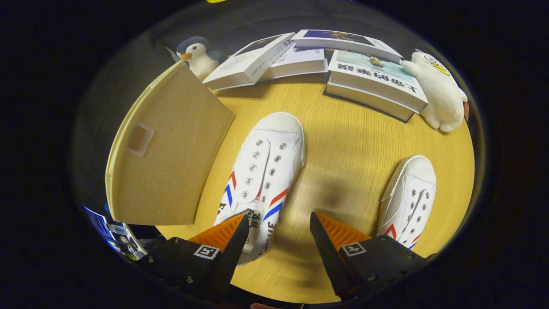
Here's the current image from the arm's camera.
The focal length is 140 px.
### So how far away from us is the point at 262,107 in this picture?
256 mm

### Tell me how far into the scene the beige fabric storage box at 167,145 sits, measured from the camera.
145 mm

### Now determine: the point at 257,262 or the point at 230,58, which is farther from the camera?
the point at 230,58

